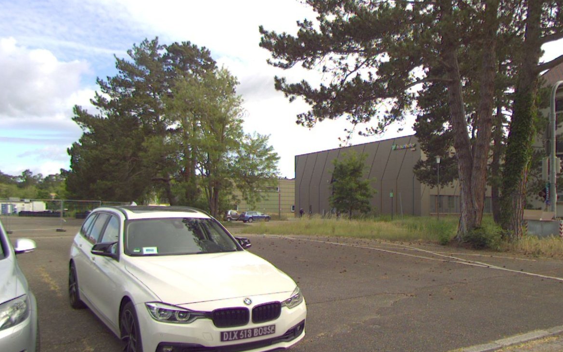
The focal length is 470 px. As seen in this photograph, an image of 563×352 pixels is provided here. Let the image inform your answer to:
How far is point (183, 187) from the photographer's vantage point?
43.7 m

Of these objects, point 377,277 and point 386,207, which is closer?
point 377,277

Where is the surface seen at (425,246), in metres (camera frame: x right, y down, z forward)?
(4.63, 2.19, 15.11)

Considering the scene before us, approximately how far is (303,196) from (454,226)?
58.3 metres

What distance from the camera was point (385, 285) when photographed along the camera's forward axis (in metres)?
8.50

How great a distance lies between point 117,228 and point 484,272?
789 cm

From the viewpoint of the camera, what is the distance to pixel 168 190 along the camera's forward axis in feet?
147

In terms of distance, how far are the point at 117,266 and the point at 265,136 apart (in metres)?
38.4

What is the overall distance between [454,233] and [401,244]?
8.96ft

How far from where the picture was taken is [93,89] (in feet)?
156

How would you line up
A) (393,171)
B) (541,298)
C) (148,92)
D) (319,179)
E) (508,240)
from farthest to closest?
(319,179)
(393,171)
(148,92)
(508,240)
(541,298)

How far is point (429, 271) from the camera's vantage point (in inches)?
400

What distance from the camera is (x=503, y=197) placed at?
54.5ft

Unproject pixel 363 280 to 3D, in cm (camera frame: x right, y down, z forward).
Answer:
(156, 191, 896)

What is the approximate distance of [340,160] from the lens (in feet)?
153

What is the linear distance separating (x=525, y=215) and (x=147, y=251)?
1764 centimetres

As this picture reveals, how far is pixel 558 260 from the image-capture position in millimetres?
12172

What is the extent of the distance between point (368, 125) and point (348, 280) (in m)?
14.6

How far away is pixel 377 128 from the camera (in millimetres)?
22620

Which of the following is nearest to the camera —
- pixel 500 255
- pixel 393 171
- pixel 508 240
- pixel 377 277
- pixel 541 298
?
pixel 541 298

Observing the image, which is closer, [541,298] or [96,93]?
[541,298]

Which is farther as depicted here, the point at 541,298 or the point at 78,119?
the point at 78,119

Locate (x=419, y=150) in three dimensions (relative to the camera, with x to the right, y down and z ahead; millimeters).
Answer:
(16221, -2792, 55683)
